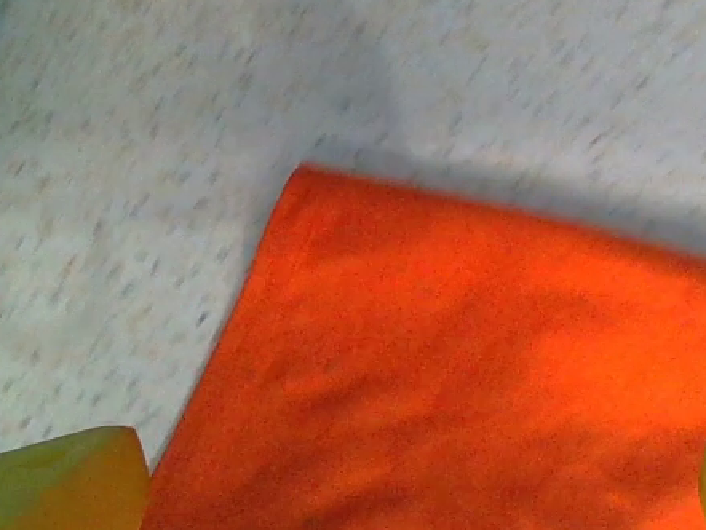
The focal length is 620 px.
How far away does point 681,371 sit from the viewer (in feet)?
0.62

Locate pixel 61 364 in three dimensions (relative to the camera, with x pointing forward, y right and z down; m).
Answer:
(0.223, -0.099, 0.034)

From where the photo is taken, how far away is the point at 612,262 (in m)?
0.20

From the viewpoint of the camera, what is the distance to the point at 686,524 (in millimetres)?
182

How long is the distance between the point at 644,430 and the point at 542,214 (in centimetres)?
7.8

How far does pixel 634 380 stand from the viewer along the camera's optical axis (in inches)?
7.57

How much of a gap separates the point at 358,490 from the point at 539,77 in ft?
0.52

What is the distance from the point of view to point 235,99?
23.0cm

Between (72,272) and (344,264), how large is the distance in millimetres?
96

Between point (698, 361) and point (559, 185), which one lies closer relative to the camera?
point (698, 361)

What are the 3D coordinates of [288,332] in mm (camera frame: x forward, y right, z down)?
(213, -21, 23)

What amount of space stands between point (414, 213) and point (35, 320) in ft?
0.45

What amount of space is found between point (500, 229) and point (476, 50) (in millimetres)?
71

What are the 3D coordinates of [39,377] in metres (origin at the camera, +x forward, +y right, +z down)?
(0.223, -0.106, 0.038)

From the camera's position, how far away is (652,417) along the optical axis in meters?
0.19

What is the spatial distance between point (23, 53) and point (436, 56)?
0.508 ft

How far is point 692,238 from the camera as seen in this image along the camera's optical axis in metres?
0.21

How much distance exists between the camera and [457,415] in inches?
7.94

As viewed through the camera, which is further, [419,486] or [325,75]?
[325,75]

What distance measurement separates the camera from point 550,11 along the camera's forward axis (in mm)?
225

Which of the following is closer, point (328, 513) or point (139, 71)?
point (328, 513)
